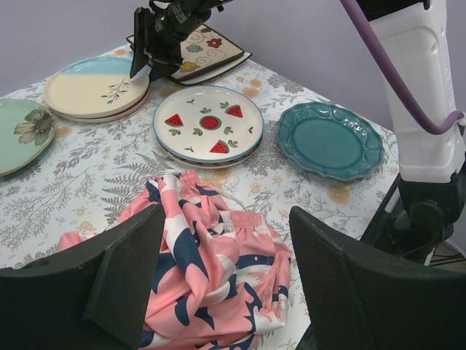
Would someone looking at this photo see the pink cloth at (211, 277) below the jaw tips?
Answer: yes
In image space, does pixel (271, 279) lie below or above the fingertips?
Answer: below
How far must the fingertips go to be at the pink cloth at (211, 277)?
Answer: about 174 millimetres
